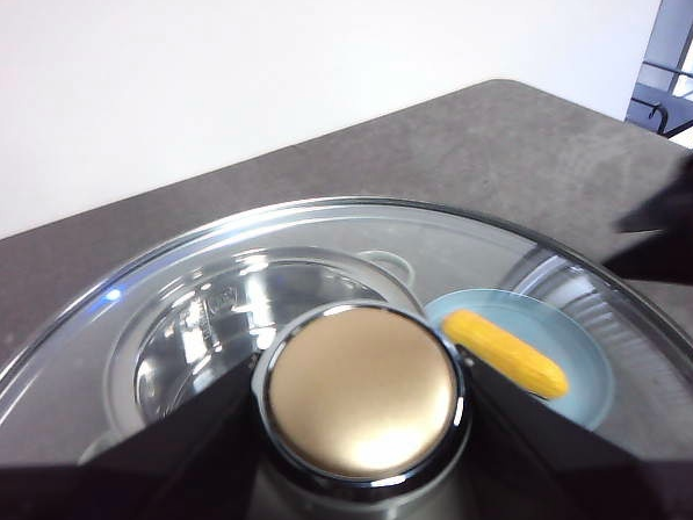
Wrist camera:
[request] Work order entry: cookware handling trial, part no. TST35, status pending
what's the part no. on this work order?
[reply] TST35
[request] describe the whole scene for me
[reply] A clear glass lid with a shiny gold-topped knob is close to the camera, above a grey tabletop. Through the glass you can see a shiny metal pot or pan and a light blue plate with a yellow, corn-like item on it. A white surface is behind the table.
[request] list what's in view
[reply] A glass lid with a knob, a shiny metal pot or pan, a light blue plate, a yellow corn-like item and a grey table.
[request] closer to camera: the point at [247, 1] or the corn seen at [503, 352]?
[reply] the corn seen at [503, 352]
[request] How much farther away does the point at [615, 242] sit than the point at [359, 319]? Roughly is fine.
[reply] 589 mm
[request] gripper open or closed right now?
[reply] Looks closed around the knob
